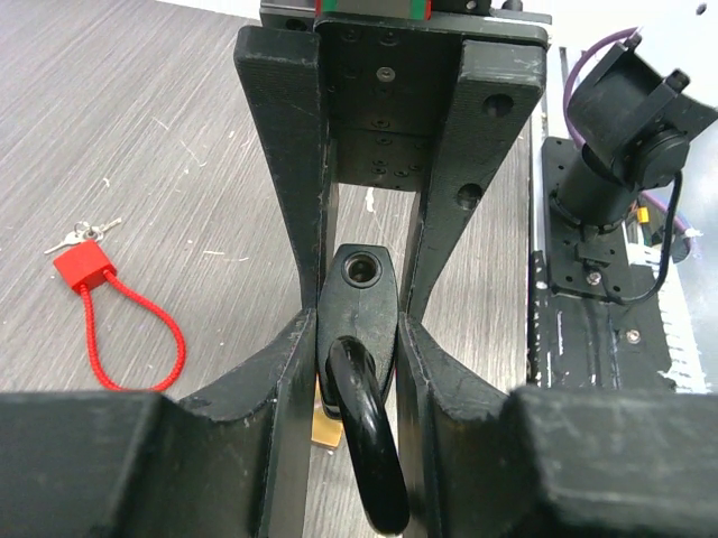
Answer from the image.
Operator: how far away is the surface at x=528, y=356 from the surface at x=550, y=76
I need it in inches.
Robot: 15.9 inches
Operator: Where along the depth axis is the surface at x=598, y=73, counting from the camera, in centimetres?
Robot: 32.0 centimetres
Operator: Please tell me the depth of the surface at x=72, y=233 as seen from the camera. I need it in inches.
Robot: 14.7 inches
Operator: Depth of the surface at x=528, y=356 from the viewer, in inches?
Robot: 13.5 inches
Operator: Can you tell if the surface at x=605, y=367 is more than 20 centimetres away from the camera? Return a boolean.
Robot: true
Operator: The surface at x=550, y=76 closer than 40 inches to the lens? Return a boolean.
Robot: true
